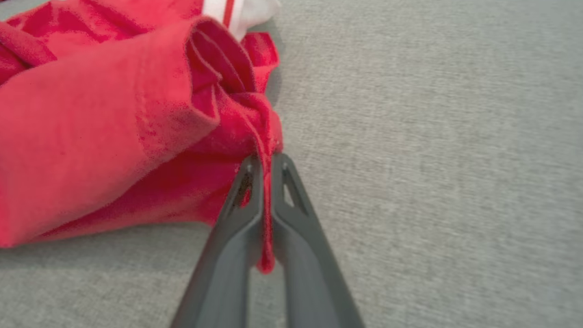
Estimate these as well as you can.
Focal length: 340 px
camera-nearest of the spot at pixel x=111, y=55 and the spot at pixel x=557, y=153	spot at pixel x=111, y=55
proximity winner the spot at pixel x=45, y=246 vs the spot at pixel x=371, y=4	spot at pixel x=45, y=246
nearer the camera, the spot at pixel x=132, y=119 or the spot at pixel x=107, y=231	spot at pixel x=132, y=119
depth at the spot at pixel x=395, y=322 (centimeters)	11.2
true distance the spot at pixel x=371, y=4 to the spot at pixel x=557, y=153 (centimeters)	15.4
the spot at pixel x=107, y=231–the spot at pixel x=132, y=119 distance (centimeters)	6.2
